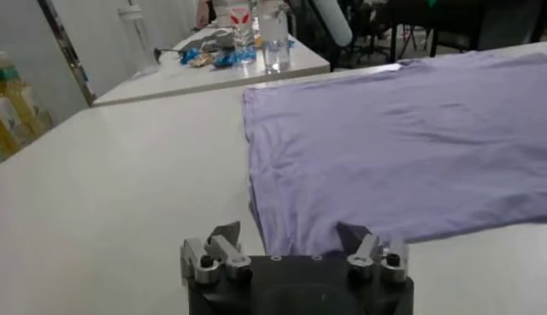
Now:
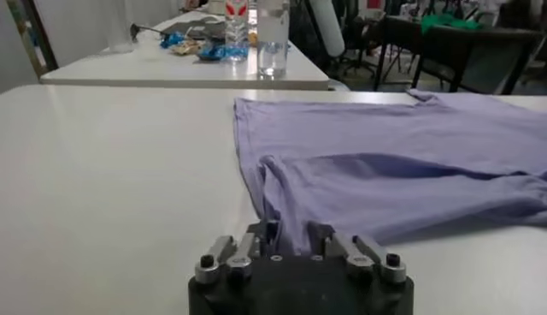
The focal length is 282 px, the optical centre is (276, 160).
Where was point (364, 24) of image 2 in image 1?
[371, 9]
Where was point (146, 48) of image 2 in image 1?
[169, 66]
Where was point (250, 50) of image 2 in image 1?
[258, 52]
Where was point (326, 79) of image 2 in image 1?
[326, 63]
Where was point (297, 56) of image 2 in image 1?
[300, 49]
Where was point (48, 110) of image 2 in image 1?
[104, 124]
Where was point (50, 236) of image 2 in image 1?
[127, 197]
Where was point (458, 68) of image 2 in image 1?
[472, 34]
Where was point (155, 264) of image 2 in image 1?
[200, 203]
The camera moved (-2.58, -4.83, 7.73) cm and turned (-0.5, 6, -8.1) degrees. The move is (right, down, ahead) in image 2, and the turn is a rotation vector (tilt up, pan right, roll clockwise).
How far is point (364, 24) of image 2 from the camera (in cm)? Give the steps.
Match in image 1: (371, 9)
Lens distortion: small
Without the rotation = (371, 9) rotated by (0.5, -6, 8.1) degrees = (359, 23)
Parallax in x = 359 - 364 = -5 px, too small to triangulate
Estimated depth ≈ 308.8 cm
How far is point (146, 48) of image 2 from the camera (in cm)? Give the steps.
Match in image 1: (169, 66)
Lens distortion: small
Without the rotation = (169, 66) rotated by (0.5, -6, 8.1) degrees = (149, 42)
Parallax in y = 42 - 48 = -6 px, too small to triangulate
Estimated depth ≈ 82.9 cm
